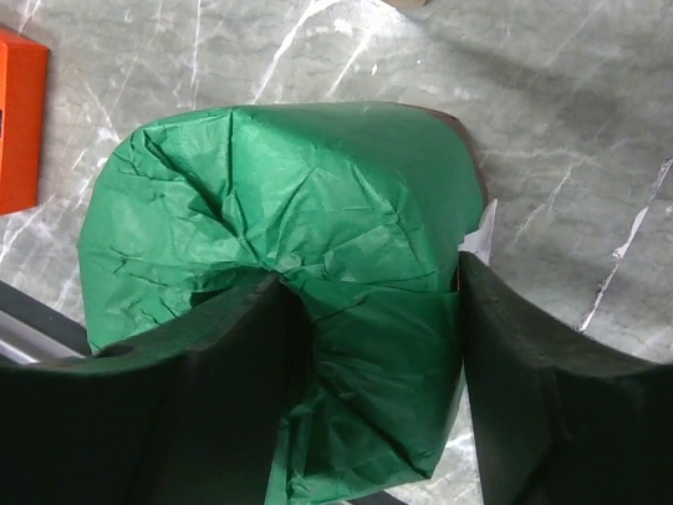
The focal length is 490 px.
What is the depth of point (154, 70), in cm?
24.5
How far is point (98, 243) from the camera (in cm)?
13.1
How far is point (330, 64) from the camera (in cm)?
21.8
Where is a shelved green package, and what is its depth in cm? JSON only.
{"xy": [353, 199], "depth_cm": 11.2}
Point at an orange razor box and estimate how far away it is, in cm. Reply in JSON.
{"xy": [16, 60], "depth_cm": 24.7}
